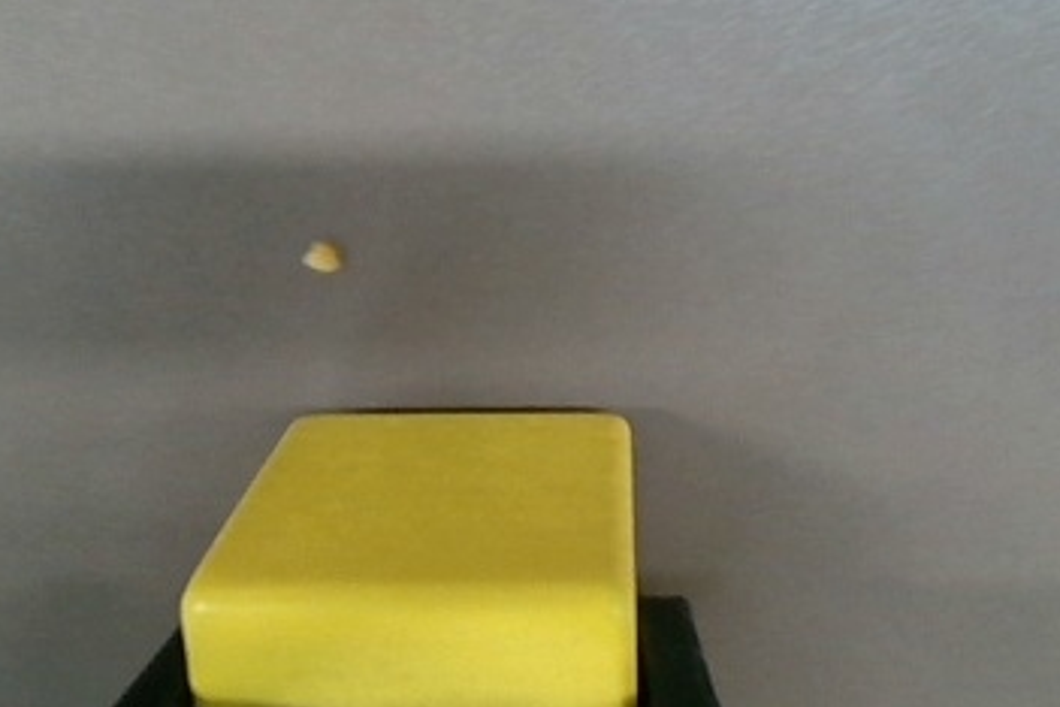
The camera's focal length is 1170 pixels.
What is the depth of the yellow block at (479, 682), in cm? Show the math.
Real size ≈ 4.8 cm
Endpoints: (191, 682), (635, 682)
Size in the image = 635 - 191 = 444 px
Distance from the camera = focal length × real size / size in the image = 1170 × 4.8 / 444 = 12.6 cm
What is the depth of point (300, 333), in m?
0.175
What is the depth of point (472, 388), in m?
0.174
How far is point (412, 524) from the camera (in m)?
0.139
